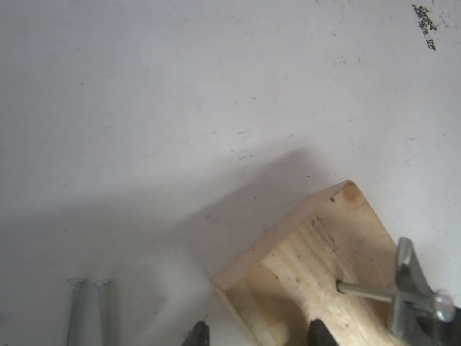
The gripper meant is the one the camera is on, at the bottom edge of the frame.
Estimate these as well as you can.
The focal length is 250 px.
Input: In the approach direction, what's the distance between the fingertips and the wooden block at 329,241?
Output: For the fingertips to be even with the wooden block at 329,241, the arm must advance 2.5 cm.
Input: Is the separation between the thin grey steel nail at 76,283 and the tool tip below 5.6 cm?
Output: nope
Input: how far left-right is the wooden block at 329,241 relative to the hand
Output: The side offset from the fingertips to the wooden block at 329,241 works out to 3.2 cm to the right.
